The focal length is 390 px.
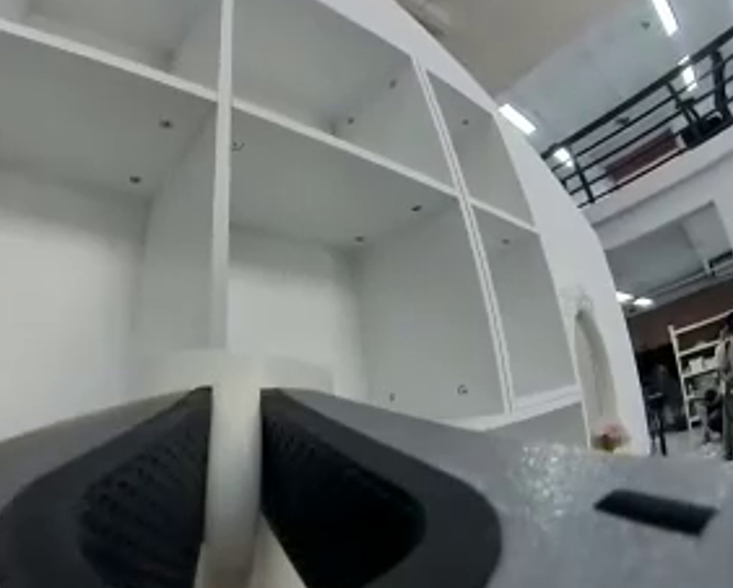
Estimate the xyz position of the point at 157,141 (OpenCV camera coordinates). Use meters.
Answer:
(-0.224, -0.165, 0.364)

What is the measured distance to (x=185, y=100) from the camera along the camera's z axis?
0.32 m

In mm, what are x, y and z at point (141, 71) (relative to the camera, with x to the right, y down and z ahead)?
(-193, -198, 272)

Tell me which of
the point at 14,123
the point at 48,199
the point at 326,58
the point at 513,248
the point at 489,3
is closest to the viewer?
the point at 14,123

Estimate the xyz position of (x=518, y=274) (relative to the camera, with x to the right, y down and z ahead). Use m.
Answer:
(0.307, -0.032, 0.829)

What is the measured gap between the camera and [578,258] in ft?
6.24

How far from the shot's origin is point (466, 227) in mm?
599

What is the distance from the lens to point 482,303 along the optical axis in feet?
1.88

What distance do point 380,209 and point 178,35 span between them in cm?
45.6

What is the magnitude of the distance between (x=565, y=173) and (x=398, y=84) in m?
4.51

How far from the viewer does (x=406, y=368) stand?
0.65 metres

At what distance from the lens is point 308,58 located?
0.64 meters

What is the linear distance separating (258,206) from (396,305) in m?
0.28

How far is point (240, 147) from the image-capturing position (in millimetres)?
401

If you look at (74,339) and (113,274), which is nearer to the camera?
(74,339)

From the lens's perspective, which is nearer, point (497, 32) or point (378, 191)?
point (378, 191)

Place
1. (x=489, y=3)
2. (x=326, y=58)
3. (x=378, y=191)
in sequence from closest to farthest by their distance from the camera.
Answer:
(x=378, y=191)
(x=326, y=58)
(x=489, y=3)

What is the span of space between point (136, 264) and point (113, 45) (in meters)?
0.40

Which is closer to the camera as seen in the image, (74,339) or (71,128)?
(71,128)

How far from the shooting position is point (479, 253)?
599 millimetres

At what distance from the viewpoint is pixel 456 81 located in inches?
61.77

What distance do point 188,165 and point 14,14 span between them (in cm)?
37.4

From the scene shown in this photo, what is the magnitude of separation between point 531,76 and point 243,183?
5.49 m
